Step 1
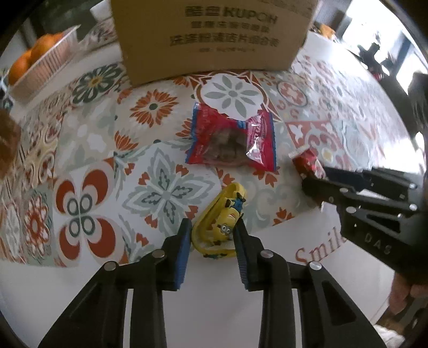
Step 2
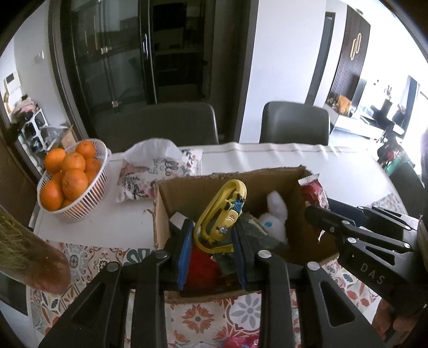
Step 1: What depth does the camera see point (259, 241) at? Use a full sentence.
Point (259, 241) lies at roughly 91 millimetres from the camera.

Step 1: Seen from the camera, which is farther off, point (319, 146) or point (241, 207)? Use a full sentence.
Depth comparison of point (319, 146) and point (241, 207): the farther is point (319, 146).

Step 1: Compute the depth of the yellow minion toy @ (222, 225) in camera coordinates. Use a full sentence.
The camera sees the yellow minion toy @ (222, 225) at a depth of 104 millimetres.

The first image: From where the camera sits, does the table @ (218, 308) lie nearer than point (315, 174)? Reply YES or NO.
YES

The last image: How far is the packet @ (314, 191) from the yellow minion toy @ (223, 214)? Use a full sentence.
Taking depth into account, the packet @ (314, 191) and the yellow minion toy @ (223, 214) are 97 millimetres apart.

